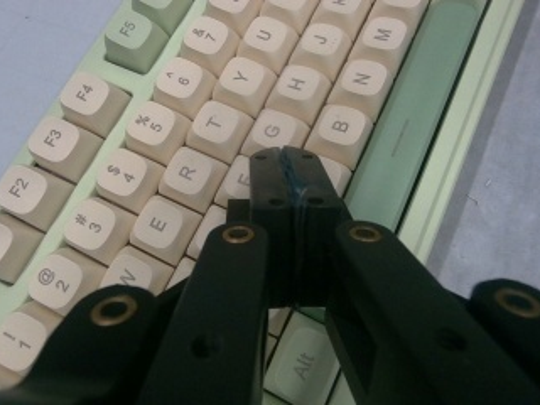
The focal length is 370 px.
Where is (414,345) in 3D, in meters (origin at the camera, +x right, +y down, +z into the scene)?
(0.020, 0.020, 0.052)

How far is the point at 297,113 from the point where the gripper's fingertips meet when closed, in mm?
28

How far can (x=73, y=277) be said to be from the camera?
10.7cm

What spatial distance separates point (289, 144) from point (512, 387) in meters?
0.085

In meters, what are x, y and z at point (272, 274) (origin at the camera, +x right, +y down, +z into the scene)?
(0.001, 0.017, 0.085)

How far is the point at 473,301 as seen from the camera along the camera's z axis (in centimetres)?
6.4

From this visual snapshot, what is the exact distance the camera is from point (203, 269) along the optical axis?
6.7 cm

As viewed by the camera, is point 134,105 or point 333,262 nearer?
point 333,262

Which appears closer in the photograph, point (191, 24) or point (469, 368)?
point (469, 368)

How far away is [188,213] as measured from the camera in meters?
0.113

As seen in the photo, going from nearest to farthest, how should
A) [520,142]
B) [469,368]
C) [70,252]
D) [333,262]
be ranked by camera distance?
[469,368]
[333,262]
[70,252]
[520,142]

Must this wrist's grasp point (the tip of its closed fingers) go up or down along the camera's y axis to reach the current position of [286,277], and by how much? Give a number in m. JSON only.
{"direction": "down", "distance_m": 0.022}

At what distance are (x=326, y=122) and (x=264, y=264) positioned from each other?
64 mm

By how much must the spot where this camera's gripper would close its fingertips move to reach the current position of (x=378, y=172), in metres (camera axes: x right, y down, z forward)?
(0.030, -0.004, 0.003)

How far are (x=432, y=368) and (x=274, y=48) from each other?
0.111 m

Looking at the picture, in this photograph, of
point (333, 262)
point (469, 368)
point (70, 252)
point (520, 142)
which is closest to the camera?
point (469, 368)

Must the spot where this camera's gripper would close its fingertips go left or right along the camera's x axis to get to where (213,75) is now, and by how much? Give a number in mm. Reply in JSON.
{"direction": "left", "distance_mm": 22}

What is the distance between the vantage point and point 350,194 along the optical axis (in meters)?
0.112

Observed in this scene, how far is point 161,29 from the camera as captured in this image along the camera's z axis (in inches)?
5.26

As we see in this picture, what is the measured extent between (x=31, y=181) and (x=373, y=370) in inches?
4.46

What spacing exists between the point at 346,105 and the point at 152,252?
7.7 cm

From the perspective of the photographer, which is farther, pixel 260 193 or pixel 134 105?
pixel 134 105

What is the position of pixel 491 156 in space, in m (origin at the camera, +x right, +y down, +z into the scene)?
(0.082, -0.017, 0.136)

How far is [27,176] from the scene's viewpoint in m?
0.115

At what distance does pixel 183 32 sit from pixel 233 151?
0.176 ft

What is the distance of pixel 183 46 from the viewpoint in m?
0.128

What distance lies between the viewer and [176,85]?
0.404 ft
